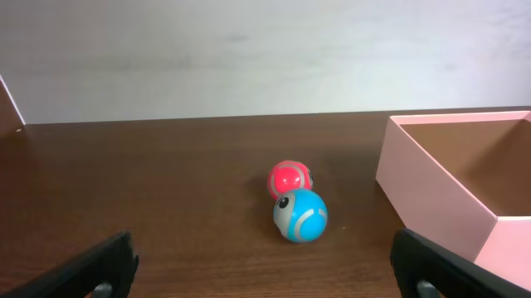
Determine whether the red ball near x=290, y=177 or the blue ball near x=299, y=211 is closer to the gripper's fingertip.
the blue ball
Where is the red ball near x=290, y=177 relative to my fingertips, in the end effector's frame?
right by 3.0 cm, down by 10.3 cm and forward by 20.9 cm
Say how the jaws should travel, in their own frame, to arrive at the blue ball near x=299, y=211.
right by 3.5 cm, down by 10.6 cm and forward by 14.9 cm
